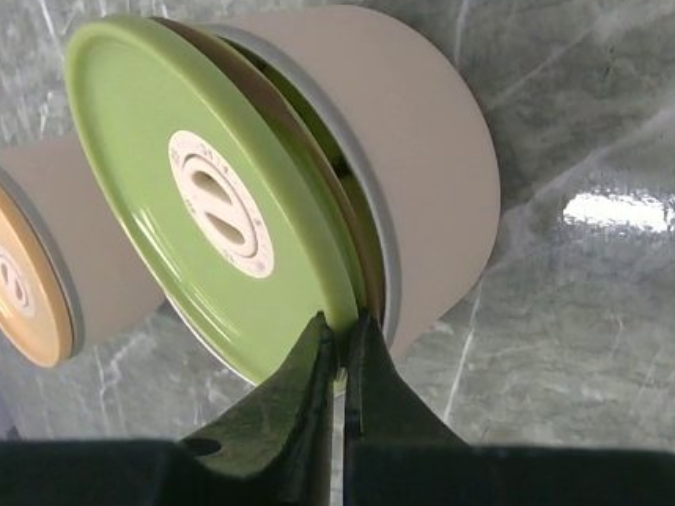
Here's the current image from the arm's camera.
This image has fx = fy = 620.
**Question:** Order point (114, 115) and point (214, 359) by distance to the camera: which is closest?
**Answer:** Point (114, 115), by the look of it.

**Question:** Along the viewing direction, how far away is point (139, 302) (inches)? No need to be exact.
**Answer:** Estimated at 13 in.

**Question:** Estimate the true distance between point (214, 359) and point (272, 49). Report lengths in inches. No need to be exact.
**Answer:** My estimate is 10 in.

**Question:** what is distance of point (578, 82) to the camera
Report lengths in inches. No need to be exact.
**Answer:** Depth: 6 in.

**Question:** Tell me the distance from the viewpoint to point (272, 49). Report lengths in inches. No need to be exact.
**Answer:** Point (272, 49) sits about 6 in away.

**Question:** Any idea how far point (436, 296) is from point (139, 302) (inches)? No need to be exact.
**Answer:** About 9 in.

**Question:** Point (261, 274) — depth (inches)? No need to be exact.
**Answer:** It's about 6 in away.

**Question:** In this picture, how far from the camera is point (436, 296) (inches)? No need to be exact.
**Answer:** It's 6 in away.

